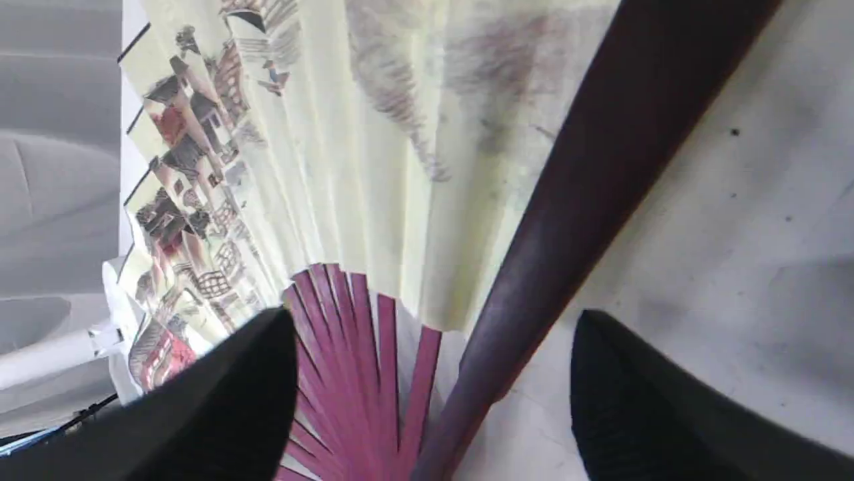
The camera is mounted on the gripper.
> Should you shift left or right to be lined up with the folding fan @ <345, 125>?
Left
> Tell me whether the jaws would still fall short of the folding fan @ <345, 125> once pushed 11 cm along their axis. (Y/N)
N
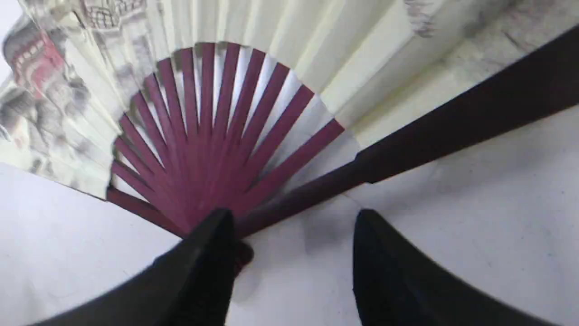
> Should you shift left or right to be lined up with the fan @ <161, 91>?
Left
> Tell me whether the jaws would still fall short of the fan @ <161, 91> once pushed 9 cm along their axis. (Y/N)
Y
